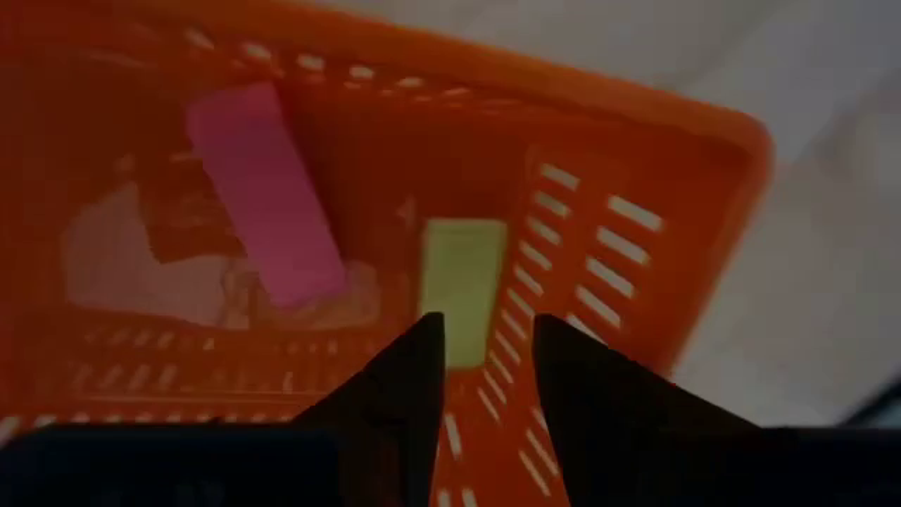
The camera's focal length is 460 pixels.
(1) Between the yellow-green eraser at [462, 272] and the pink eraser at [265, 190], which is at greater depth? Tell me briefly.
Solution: The yellow-green eraser is further.
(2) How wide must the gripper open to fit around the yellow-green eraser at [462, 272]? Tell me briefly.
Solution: Just about 2.2 cm.
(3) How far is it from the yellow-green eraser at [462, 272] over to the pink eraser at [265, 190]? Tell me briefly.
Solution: About 5.5 cm, straight-line.
